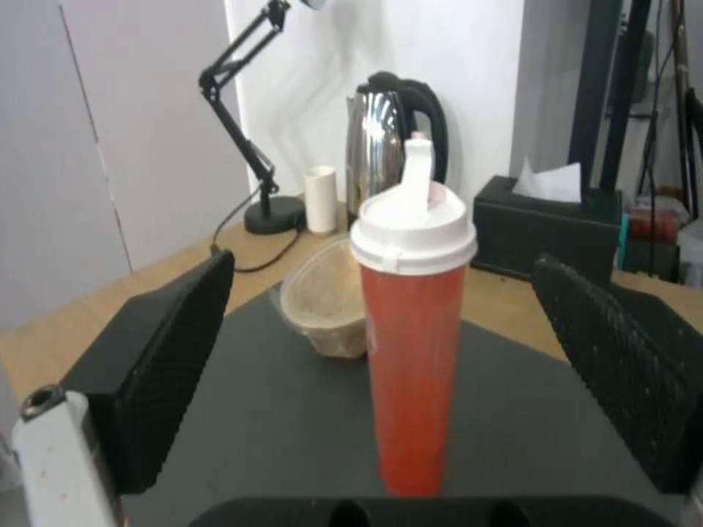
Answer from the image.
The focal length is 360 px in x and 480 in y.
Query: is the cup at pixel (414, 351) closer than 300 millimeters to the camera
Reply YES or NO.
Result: YES
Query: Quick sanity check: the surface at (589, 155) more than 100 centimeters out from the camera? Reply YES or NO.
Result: NO
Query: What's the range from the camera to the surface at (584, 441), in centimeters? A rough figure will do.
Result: approx. 34 centimeters
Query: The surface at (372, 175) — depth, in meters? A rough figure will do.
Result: approx. 0.69 meters
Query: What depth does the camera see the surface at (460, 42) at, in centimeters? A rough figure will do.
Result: approx. 66 centimeters
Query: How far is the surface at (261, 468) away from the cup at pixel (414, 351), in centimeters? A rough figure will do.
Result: approx. 19 centimeters
